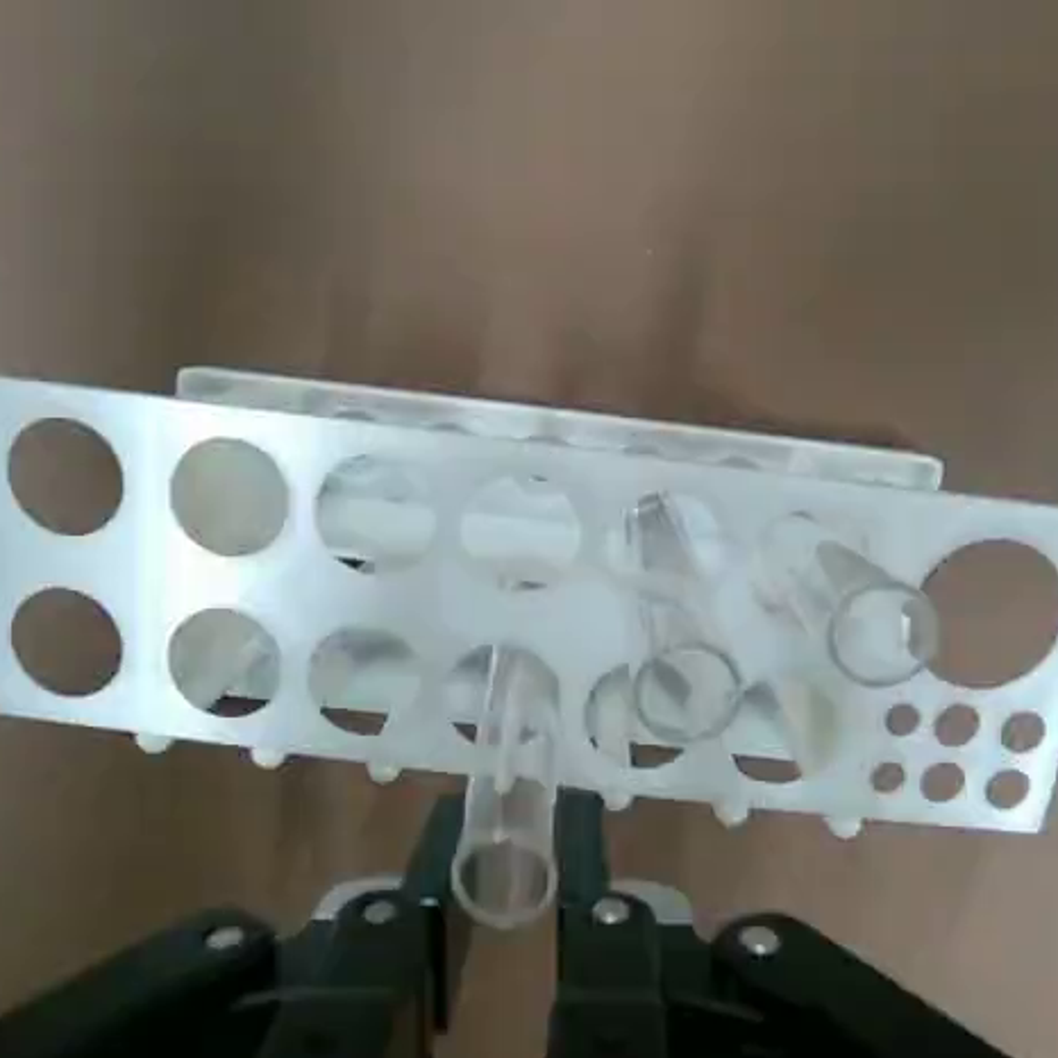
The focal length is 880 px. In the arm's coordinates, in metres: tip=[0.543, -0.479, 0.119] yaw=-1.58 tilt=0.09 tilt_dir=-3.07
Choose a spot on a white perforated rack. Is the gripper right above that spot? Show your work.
White perforated rack: at (441, 607)
Where the gripper would land: (522, 842)
Offset right in the picture: about -0.016 m
Offset up in the picture: about 0.037 m
Picture right, in the arm's axes = (cos(yaw), sin(yaw)) = (cos(-1.58), sin(-1.58)) = (-0.009, -1.000)
Picture up, in the arm's axes = (-sin(yaw), cos(yaw)) = (1.000, -0.009)
Move = offset right * picture right + offset up * picture up = -0.016 * (-0.009, -1.000) + 0.037 * (1.000, -0.009) = (0.037, 0.016) m
Goal = tip + move = (0.543, -0.479) + (0.037, 0.016) = (0.580, -0.463) m
Length of the move = sqrt(0.037^2 + 0.016^2) = 0.040 m
Lined up (within 0.02 m)? 0.040 >= 0.02, so no
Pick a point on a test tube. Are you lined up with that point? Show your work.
Test tube: at (875, 618)
Where the gripper would land: (522, 842)
Offset right in the picture: about 0.065 m
Offset up in the picture: about 0.037 m
Picture right, in the arm's axes = (cos(yaw), sin(yaw)) = (cos(-1.58), sin(-1.58)) = (-0.009, -1.000)
Picture up, in the arm's axes = (-sin(yaw), cos(yaw)) = (1.000, -0.009)
Move = offset right * picture right + offset up * picture up = 0.065 * (-0.009, -1.000) + 0.037 * (1.000, -0.009) = (0.036, -0.065) m
Goal = tip + move = (0.543, -0.479) + (0.036, -0.065) = (0.579, -0.544) m
Length of the move = sqrt(0.036^2 + (-0.065)^2) = 0.074 m
Lined up (within 0.02 m)? 0.074 >= 0.02, so no
